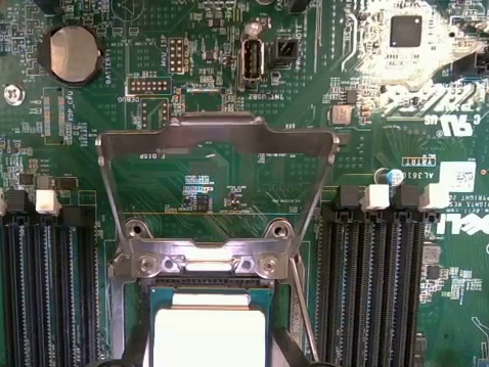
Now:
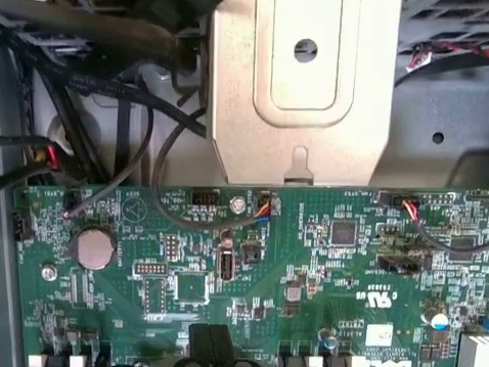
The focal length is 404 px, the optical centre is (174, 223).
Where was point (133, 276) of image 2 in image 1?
[126, 97]
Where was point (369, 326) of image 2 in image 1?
[443, 164]
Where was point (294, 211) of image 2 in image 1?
[339, 1]
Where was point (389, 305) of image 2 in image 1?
[469, 132]
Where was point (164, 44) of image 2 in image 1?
out of view
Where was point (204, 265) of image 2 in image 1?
[220, 78]
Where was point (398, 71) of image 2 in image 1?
out of view
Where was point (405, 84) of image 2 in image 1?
out of view
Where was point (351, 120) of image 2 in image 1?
out of view
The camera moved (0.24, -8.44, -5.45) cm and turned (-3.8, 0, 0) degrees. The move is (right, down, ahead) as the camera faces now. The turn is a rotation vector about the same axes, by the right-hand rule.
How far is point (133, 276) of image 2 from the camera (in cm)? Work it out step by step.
In image 1: (126, 97)
Lens distortion: small
Without the rotation = (126, 97) rotated by (3.8, 0, 0) degrees = (125, 67)
Shift in y = 67 - 276 = -209 px
Pixels from centre = 67 - 223 = -156 px
Depth = (focal length * move down - pixels from centre * move ahead) / shift = (404 * (-8.44) - (-156) * (-5.45)) / (-209) = (-3409.76 - 850.2) / (-209) = -4259.96 / (-209) = 20.4 cm
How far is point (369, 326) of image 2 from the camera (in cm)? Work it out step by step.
In image 1: (443, 164)
Lens distortion: small
Without the rotation = (443, 164) rotated by (3.8, 0, 0) degrees = (446, 136)
Shift in y = 136 - 326 = -190 px
Pixels from centre = 136 - 223 = -87 px
Depth = (focal length * move down - pixels from centre * move ahead) / shift = (404 * (-8.44) - (-87) * (-5.45)) / (-190) = (-3409.76 - 474.15) / (-190) = -3883.91 / (-190) = 20.4 cm
